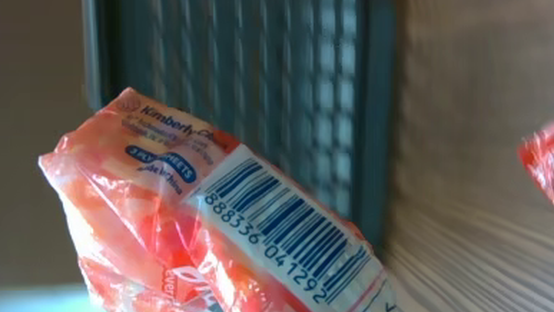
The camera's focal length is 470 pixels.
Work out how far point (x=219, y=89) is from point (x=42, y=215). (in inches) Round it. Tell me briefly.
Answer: Straight-line distance, point (x=219, y=89) to point (x=42, y=215): 22 in.
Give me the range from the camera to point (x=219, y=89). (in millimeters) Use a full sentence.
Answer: Point (x=219, y=89) has a depth from the camera of 418 mm.
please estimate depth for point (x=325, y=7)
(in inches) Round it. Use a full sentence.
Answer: The estimated depth of point (x=325, y=7) from the camera is 17 in.
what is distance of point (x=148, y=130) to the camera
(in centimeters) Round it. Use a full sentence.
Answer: In camera coordinates, point (x=148, y=130) has a depth of 9 cm.
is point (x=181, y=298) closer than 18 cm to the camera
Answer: Yes.
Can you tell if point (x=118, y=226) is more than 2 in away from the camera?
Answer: Yes.
